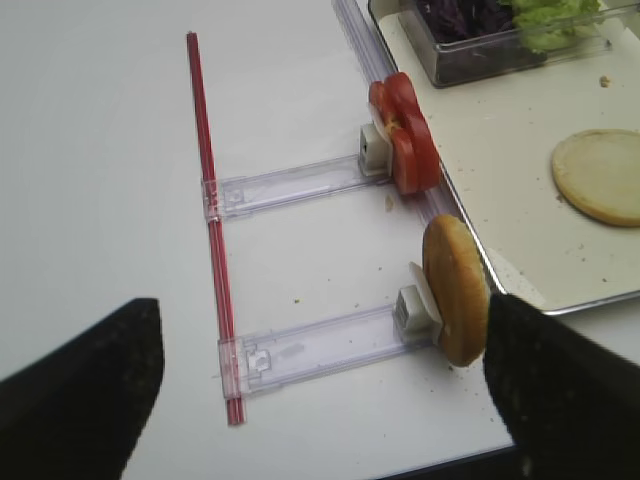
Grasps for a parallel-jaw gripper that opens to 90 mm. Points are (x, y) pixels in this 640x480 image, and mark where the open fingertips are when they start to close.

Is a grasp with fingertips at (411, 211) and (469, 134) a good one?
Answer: No

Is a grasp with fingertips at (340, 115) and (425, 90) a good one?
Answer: Yes

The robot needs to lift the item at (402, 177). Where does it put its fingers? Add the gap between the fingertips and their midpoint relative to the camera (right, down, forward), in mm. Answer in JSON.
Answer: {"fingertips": [[345, 138], [441, 129]], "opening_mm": 73, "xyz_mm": [55, -63, 374]}

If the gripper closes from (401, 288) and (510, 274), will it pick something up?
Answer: Yes

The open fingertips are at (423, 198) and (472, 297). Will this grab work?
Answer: No

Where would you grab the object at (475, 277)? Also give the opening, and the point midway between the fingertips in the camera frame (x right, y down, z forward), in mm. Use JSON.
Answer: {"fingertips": [[399, 279], [503, 254]], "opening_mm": 64, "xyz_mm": [77, 30, 290]}

